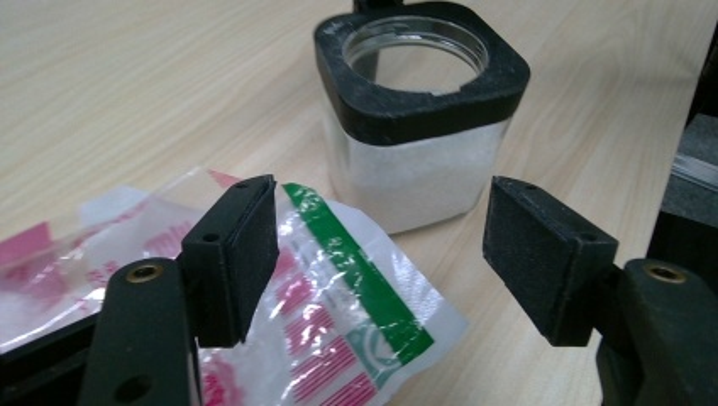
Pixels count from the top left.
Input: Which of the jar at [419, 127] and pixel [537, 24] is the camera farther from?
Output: pixel [537, 24]
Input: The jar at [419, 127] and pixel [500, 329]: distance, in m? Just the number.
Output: 0.096
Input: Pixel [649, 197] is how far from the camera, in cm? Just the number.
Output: 20.3
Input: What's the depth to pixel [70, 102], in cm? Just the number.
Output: 26.2
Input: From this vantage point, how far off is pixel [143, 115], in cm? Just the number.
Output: 25.1
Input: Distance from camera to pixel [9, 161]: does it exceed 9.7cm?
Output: yes
